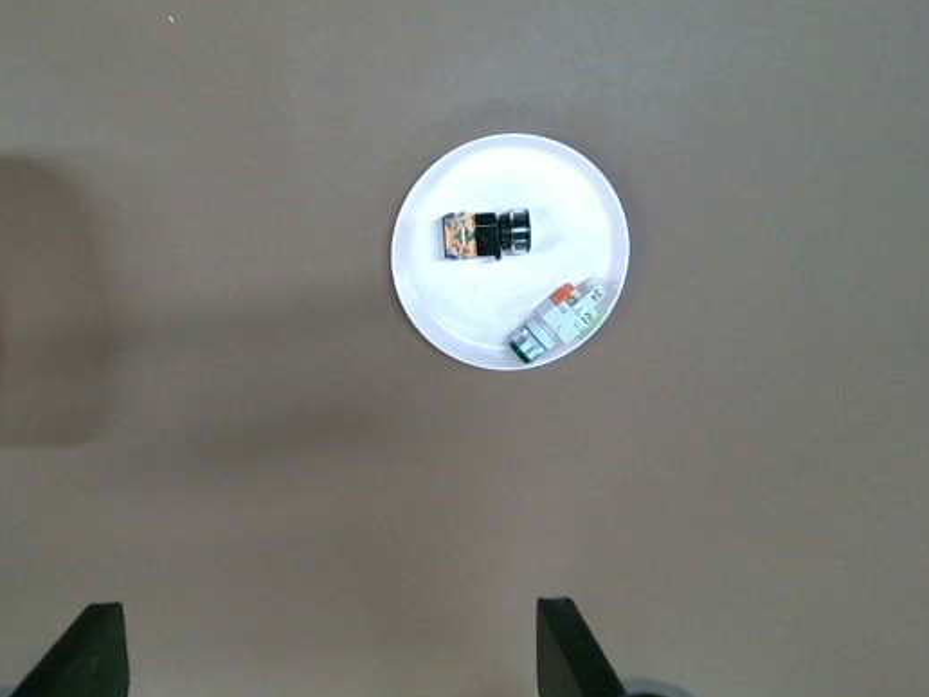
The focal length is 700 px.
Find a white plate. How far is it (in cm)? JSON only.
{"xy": [467, 307], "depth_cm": 57.3}
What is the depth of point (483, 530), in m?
0.62
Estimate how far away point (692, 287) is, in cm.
55.8
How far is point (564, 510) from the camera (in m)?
0.61
